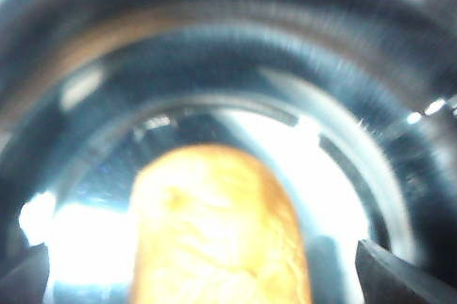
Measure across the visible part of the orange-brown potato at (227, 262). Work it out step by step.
True size ~ 4.1 cm
Edge pixels: (136, 262), (305, 262)
Size in pixels = 305 - 136 = 169 px
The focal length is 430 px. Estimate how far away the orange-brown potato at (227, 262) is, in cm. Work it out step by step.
Distance from the camera = focal length * true size / size in pixels = 430 * 4.1 / 169 = 10.4 cm
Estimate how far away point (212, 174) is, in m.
0.111
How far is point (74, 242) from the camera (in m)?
0.156
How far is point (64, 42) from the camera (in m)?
0.119
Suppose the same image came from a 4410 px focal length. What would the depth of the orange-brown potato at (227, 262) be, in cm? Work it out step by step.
Distance from the camera = focal length * true size / size in pixels = 4410 * 4.1 / 169 = 107.0 cm
